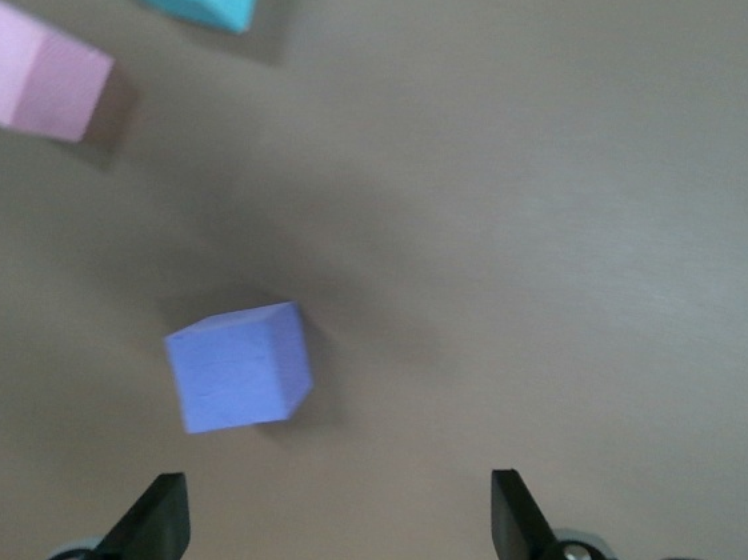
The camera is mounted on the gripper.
Operator: Quick one: fingertip distance to the light-blue block at (240, 364)?
Robot: 0.135 m
Operator: What's the vertical misalignment between the gripper heading and the small matte pink foam cube, seen in the wrist cam?
Robot: up by 0.161 m
Operator: The small matte pink foam cube is how far from the camera?
Robot: 0.267 m
Operator: Sideways distance, fingertips to the small matte pink foam cube?
Robot: left by 0.175 m
